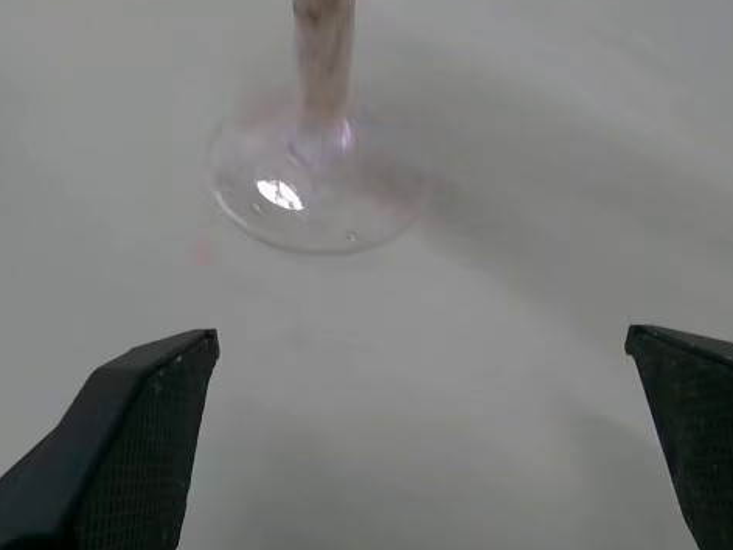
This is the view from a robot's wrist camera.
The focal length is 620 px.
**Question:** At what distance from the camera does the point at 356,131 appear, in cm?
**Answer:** 19.6 cm

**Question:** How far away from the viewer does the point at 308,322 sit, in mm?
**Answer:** 154 mm

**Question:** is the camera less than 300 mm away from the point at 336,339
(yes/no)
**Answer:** Yes

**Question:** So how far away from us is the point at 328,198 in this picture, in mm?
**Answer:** 181 mm

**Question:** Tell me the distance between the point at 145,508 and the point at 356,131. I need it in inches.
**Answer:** 5.8 in

